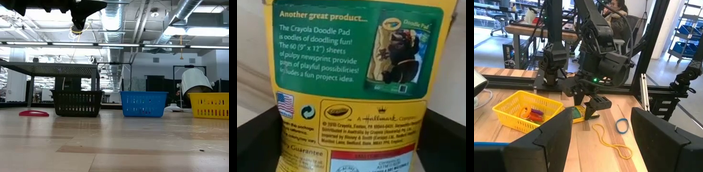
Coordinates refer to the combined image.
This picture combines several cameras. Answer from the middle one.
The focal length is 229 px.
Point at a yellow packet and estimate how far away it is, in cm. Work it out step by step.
Location: (357, 88)
Edge pixels: (271, 74), (435, 74)
Span in the image = 435 − 271 = 164 px
Real span ≈ 6.1 cm
Distance = focal length × real span / span in the image = 229 × 6.1 / 164 = 8.5 cm
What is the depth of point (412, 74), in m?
0.080
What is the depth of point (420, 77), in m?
0.081
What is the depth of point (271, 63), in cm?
8.6
